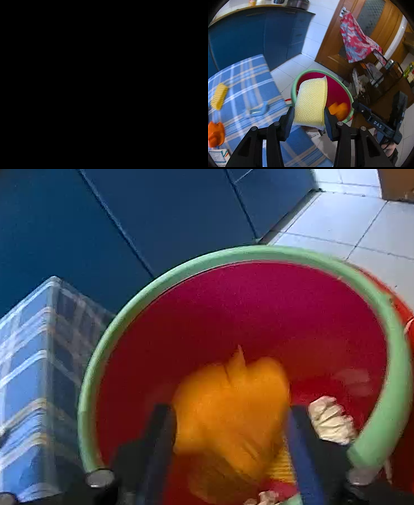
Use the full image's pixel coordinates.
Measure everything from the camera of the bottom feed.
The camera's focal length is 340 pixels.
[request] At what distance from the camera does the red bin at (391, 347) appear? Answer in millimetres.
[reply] 171 mm.
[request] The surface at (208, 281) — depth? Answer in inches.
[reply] 12.6 in.
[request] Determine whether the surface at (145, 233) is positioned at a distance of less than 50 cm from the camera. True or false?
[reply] False.
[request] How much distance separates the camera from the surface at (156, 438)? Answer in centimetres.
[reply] 10.1 cm.
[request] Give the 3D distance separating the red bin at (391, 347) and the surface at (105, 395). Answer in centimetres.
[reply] 22.2 cm.
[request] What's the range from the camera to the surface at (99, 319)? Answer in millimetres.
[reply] 488 mm.
